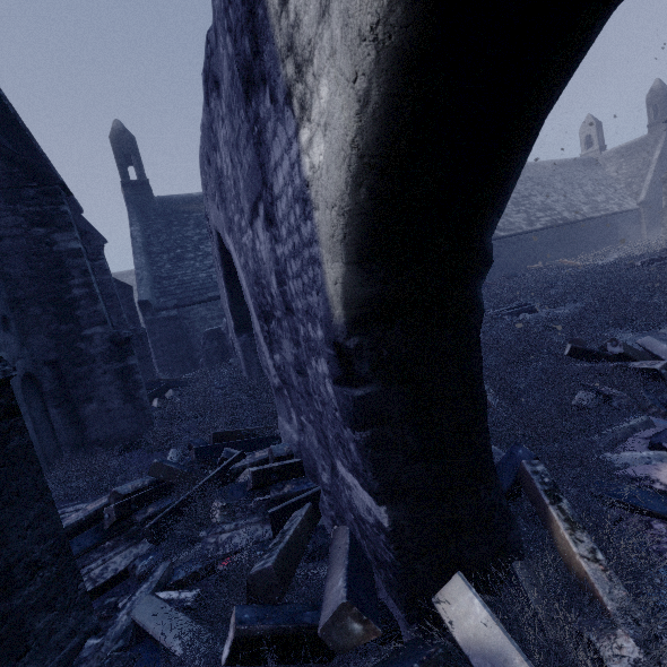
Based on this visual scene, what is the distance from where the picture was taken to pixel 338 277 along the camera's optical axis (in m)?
1.58

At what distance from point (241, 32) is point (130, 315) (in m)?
14.7

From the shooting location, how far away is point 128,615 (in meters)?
2.76

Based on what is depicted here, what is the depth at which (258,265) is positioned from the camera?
3.32 metres

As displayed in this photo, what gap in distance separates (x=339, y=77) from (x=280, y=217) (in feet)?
3.76

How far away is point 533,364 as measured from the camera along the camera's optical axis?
237 inches

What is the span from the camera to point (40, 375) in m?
6.48

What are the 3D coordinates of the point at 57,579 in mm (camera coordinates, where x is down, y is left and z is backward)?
(1646, 1852, -2521)

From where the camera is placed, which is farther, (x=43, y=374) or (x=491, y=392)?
(x=43, y=374)

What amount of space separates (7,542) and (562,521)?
11.3 ft

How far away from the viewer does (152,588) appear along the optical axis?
299cm

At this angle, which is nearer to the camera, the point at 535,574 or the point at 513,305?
the point at 535,574

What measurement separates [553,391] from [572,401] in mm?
494

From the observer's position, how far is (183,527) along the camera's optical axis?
3.60 meters

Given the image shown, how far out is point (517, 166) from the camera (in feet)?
5.05

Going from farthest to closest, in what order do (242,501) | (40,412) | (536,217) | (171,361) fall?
(536,217) → (171,361) → (40,412) → (242,501)

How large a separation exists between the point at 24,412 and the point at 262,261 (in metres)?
5.08

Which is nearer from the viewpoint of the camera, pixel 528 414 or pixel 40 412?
pixel 528 414

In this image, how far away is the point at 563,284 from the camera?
1470 centimetres

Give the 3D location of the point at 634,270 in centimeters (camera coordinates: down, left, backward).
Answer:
(-218, -1042, -1216)

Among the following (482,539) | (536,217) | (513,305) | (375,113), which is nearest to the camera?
(375,113)

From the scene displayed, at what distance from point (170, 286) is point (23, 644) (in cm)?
1459

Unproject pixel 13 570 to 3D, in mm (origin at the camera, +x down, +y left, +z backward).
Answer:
(1451, 1966, -2315)
